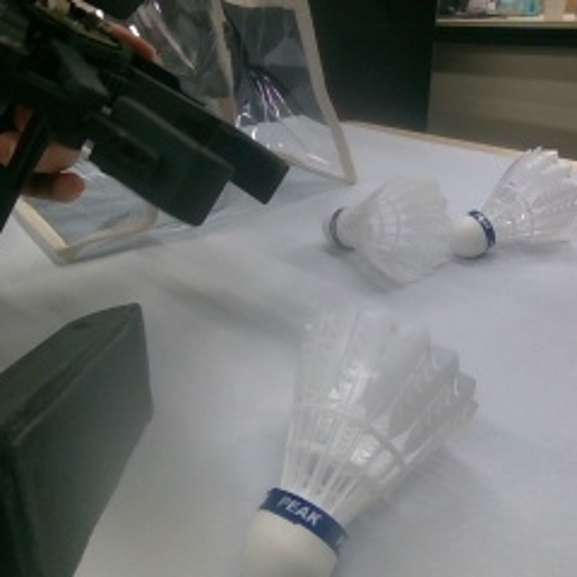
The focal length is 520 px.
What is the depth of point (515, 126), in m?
1.664
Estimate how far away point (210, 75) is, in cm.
40.5
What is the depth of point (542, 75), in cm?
154.5
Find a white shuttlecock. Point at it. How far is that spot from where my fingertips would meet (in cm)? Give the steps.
Where the fingertips would meet: pixel (386, 318), depth ≈ 11.2 cm
White shuttlecock: pixel (532, 212), depth ≈ 31.5 cm
Ahead = object depth − fingertip depth = 31.5 − 11.2 = 20.3 cm
Right of the fingertips ≈ 10.4 cm
Down from the fingertips ≈ -5.2 cm
Total distance = √(ahead² + right² + down²) = √(20.3² + 10.4² + (-5.2)²) = 23.4 cm
